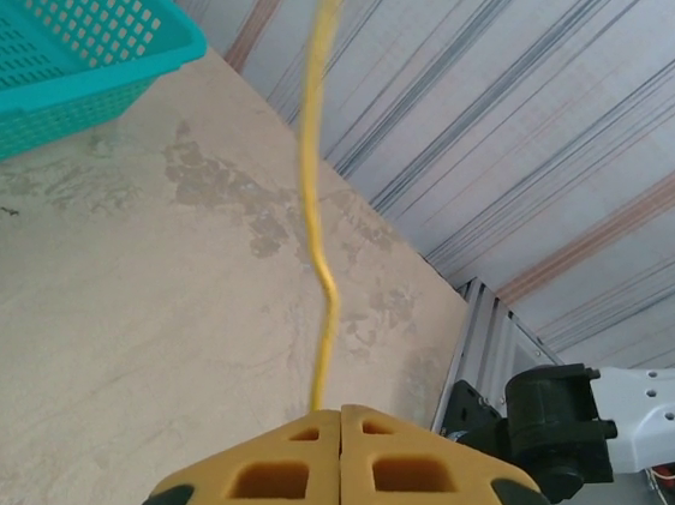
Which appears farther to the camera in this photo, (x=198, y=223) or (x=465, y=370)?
(x=465, y=370)

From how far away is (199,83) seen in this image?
1.793 ft

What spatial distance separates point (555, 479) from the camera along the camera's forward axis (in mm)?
335

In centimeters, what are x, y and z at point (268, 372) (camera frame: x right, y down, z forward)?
(-5.6, 9.7, 37.7)

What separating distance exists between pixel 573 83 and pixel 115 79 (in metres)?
0.485

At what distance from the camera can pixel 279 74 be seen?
0.666 m

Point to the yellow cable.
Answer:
(311, 211)

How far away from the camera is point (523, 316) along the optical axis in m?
0.691

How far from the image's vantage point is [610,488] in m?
0.594

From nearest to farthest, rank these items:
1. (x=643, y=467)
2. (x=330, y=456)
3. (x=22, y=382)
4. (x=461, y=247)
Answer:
(x=330, y=456)
(x=22, y=382)
(x=643, y=467)
(x=461, y=247)

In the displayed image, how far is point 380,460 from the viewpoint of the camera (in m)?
0.071

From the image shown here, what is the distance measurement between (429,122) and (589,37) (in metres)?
0.199

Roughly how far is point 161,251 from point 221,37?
0.427 m

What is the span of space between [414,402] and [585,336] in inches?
13.81

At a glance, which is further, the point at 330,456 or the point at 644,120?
the point at 644,120

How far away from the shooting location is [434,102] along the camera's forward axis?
23.80 inches

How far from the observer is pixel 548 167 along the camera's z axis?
58.8cm

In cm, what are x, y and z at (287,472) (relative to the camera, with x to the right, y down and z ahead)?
(-0.8, 3.4, 7.2)
